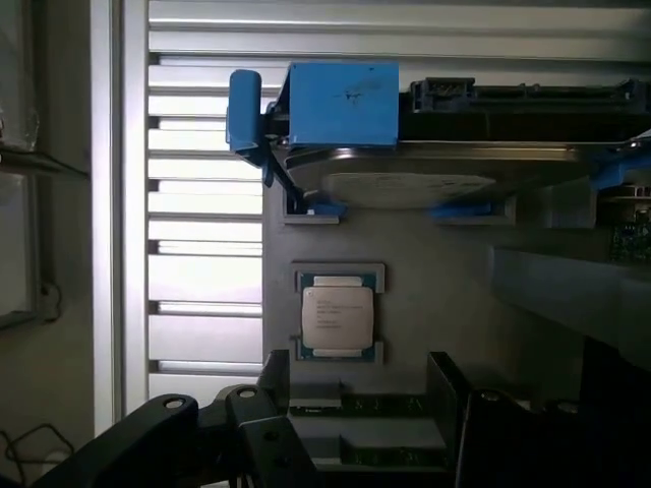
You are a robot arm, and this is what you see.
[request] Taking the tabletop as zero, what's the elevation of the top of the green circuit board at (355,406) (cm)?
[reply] The top of the green circuit board at (355,406) is 2.3 cm above the tabletop.
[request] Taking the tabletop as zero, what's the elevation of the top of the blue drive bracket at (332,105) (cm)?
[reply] Measured up from the tabletop, the highest point of the blue drive bracket at (332,105) is at 15.8 cm.
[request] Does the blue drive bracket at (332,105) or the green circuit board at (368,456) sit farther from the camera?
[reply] Of the blue drive bracket at (332,105) and the green circuit board at (368,456), the more remote from the camera is the green circuit board.
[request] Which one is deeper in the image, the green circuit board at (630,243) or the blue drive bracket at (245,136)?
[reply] Measured from the camera, the farther of the blue drive bracket at (245,136) and the green circuit board at (630,243) is the green circuit board.
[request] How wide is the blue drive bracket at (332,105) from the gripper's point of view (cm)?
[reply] The physical width of the blue drive bracket at (332,105) comes out to 2.6 cm.
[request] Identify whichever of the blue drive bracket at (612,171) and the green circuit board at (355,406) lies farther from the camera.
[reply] Between the blue drive bracket at (612,171) and the green circuit board at (355,406), the greater distance from the camera belongs to the green circuit board.
